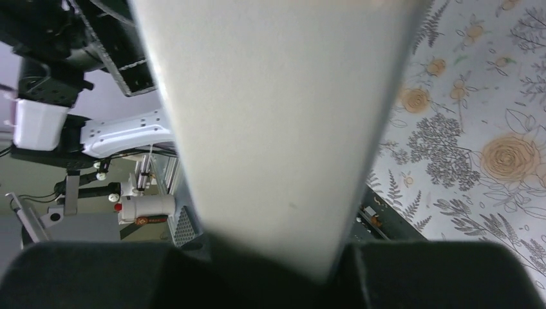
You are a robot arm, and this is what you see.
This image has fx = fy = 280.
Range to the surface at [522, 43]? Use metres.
0.24
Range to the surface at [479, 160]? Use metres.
0.26
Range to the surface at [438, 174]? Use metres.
0.29
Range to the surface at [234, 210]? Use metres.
0.06
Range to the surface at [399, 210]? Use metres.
0.32
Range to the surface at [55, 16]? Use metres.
0.27
